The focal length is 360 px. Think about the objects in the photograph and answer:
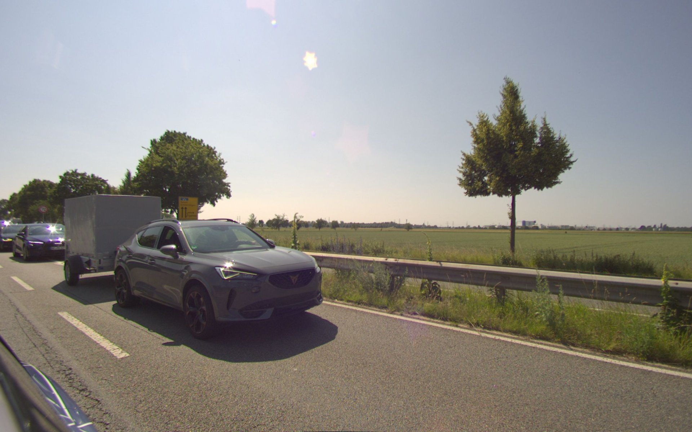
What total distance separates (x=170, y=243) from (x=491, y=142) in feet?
54.6

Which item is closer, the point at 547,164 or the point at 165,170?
the point at 547,164

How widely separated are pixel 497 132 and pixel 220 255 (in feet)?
57.9

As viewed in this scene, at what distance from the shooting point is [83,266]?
8.51 m

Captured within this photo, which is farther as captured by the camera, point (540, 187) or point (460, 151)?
point (460, 151)

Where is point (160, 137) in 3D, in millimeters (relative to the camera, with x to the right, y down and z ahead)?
(-21340, -8886, 42656)

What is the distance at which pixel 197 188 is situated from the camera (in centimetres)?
4519

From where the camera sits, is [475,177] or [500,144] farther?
[475,177]

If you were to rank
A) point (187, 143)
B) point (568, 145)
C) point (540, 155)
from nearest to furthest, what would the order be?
point (568, 145) < point (540, 155) < point (187, 143)

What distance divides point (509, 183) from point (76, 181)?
78.3 meters

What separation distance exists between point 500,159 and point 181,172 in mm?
30955

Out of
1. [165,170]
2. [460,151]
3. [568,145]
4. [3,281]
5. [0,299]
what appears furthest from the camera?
[165,170]

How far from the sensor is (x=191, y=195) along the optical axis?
3932 cm

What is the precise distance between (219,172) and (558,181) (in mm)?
36197

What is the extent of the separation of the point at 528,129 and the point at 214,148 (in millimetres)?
36677

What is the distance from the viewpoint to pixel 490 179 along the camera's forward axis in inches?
740

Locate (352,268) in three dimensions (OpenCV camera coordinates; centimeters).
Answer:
(24, 104, 717)

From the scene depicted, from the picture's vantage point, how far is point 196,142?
146 ft

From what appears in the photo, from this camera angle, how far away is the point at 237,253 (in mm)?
4987

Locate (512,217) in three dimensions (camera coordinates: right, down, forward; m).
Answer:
(9.27, 0.12, 19.39)

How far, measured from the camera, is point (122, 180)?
5876 cm

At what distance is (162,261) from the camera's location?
5.22m

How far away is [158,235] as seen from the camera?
5.81 meters
